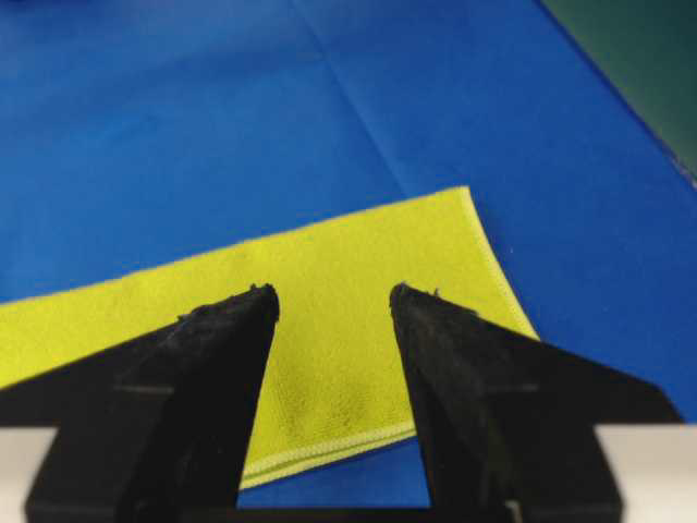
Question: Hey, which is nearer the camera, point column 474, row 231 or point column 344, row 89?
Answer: Pretty sure it's point column 474, row 231.

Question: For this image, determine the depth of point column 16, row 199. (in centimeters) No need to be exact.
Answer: Looks like 47 centimetres.

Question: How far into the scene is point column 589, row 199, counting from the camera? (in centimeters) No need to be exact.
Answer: The depth is 44 centimetres.

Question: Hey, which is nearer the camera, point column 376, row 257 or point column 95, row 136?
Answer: Closer: point column 376, row 257

